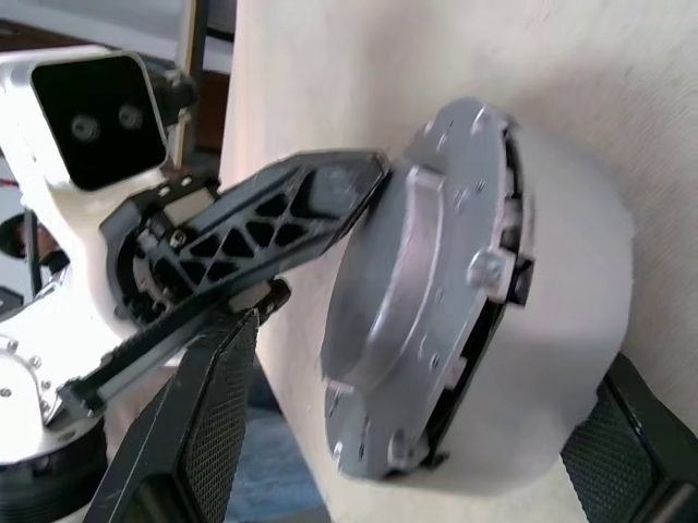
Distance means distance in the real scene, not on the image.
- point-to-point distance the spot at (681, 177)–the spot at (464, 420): 60 millimeters
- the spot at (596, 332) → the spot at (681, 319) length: 23 millimeters
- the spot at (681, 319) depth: 77 millimeters
